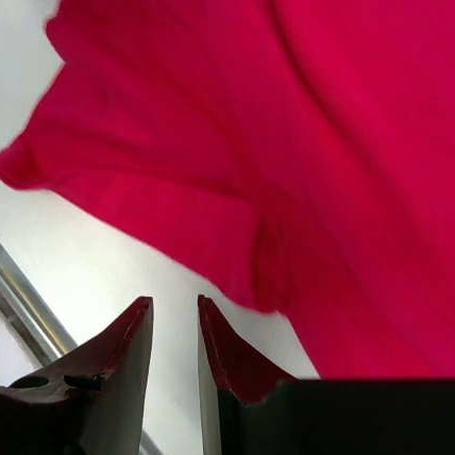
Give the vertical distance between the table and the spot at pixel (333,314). about 0.0 centimetres
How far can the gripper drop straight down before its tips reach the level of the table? about 7.3 centimetres
